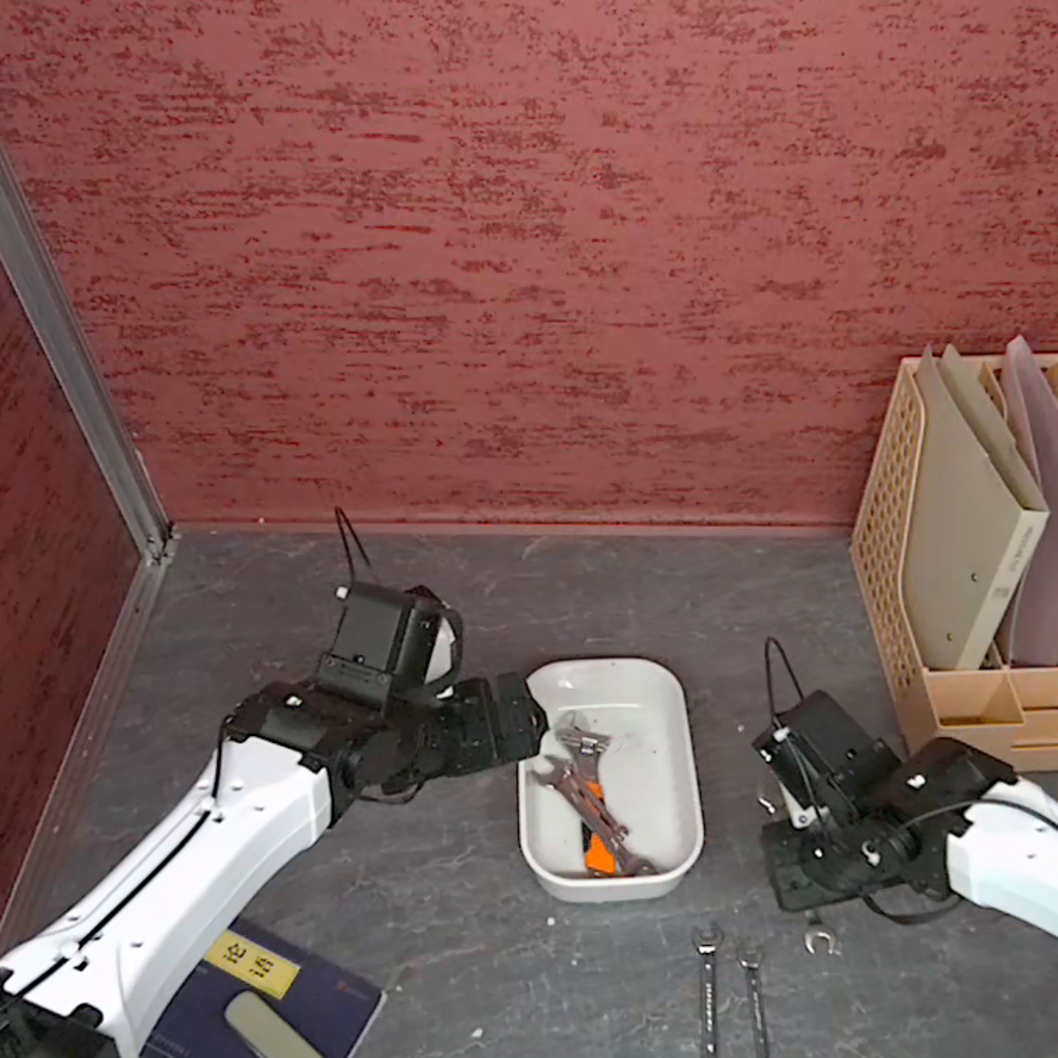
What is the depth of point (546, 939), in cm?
91.0
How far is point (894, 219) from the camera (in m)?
0.953
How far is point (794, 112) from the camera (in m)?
0.875
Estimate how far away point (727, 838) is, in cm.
97.3
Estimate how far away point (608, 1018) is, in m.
0.866
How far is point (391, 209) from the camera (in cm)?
94.9
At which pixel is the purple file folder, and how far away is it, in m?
(1048, 610), 1.008 m
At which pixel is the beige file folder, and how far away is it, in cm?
(977, 535), 86.5 cm
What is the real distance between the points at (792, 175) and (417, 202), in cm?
34.5
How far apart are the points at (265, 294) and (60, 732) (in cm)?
51.3
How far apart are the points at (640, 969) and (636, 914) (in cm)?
5.0
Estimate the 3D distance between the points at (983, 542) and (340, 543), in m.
0.719
